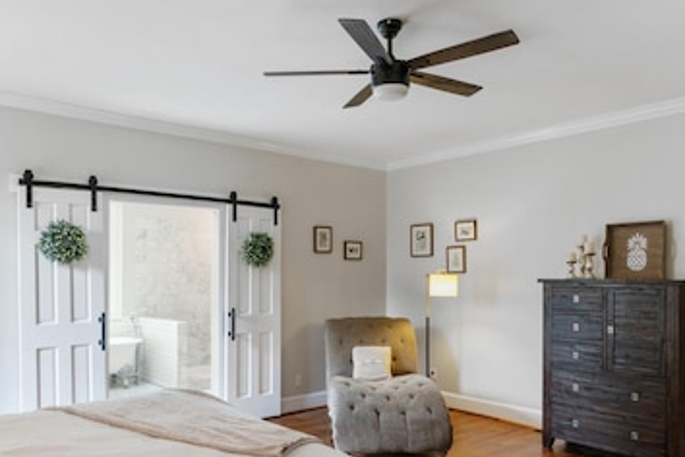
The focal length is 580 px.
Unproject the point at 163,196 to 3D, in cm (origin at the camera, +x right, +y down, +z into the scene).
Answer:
(-151, -25, 490)

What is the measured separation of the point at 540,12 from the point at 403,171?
353 centimetres

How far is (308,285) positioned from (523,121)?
97.8 inches

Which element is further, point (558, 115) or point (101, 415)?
point (558, 115)

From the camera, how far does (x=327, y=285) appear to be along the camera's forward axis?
6003 mm

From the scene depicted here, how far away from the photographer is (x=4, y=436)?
218 cm

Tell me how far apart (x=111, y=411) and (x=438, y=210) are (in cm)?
419

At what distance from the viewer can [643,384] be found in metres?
4.01

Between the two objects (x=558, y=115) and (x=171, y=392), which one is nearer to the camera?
(x=171, y=392)

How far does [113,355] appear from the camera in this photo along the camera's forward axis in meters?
6.39

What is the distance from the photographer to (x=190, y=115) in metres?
4.69

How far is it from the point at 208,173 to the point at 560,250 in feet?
10.3

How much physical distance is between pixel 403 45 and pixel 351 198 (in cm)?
304

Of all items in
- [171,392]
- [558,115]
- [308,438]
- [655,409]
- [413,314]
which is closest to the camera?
[308,438]

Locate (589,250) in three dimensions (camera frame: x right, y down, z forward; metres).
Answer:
(1.95, 0.19, 4.71)

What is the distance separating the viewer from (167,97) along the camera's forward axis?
13.9 feet

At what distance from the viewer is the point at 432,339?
6048 mm

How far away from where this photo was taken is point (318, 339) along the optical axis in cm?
589

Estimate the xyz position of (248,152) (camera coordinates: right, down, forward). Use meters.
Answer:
(-0.88, -0.69, 5.52)

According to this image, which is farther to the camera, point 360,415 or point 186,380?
point 186,380

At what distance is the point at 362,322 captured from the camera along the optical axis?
5219 millimetres

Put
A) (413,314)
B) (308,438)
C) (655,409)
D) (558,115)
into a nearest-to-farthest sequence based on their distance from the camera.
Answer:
(308,438) < (655,409) < (558,115) < (413,314)

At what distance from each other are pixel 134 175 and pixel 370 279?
2762 mm
